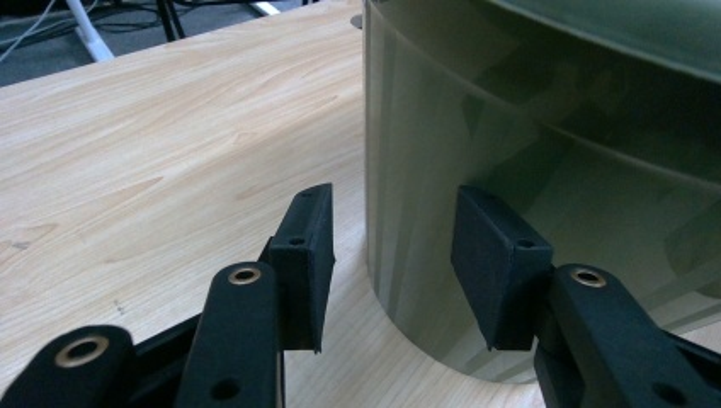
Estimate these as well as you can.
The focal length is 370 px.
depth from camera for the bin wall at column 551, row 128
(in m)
0.09 m.
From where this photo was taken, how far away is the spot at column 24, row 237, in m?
0.24 m.
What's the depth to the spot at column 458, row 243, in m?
0.10 m.
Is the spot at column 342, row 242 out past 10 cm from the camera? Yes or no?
Yes.
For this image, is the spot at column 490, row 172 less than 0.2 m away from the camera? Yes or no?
Yes.
